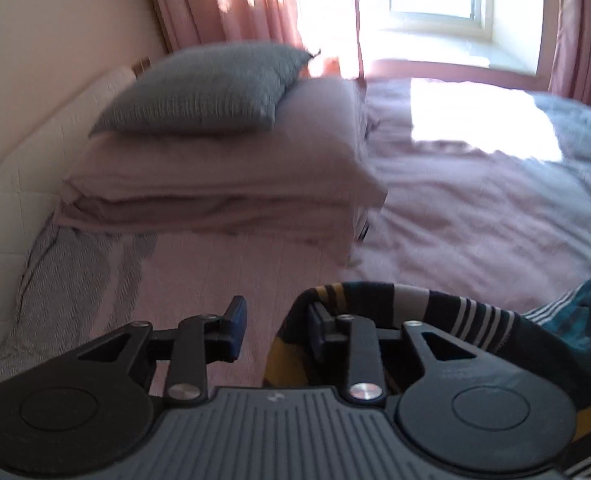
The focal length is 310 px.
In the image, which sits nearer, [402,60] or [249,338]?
[249,338]

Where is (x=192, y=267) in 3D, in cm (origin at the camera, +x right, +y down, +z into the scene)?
(-17.8, 4.8, 51.9)

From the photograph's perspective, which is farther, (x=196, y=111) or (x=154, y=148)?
(x=154, y=148)

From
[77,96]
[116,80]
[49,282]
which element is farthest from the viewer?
[116,80]

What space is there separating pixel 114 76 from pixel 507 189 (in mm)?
1310

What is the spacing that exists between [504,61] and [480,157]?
4.477 ft

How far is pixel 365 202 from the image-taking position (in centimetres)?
46.1

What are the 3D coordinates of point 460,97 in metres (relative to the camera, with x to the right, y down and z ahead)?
(0.554, -0.463, 0.849)

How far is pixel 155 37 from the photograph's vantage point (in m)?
1.264

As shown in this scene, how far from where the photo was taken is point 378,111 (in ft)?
2.629

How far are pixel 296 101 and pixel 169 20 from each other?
3.835 ft

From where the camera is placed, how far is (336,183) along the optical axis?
1.506 feet

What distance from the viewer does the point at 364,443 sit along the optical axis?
4.8cm

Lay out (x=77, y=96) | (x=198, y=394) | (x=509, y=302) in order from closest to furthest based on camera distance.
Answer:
(x=198, y=394)
(x=509, y=302)
(x=77, y=96)

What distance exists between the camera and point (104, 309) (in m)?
0.471

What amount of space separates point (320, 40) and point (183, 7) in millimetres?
678

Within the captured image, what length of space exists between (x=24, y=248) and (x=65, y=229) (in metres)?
0.127

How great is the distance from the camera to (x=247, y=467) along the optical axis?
0.042 metres

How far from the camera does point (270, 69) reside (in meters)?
0.531

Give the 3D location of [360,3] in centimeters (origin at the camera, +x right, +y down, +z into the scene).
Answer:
(30.4, -102.7, 105.1)

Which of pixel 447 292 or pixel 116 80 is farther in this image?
pixel 116 80

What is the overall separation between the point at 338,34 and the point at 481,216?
1.095m

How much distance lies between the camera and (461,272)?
45.4 centimetres
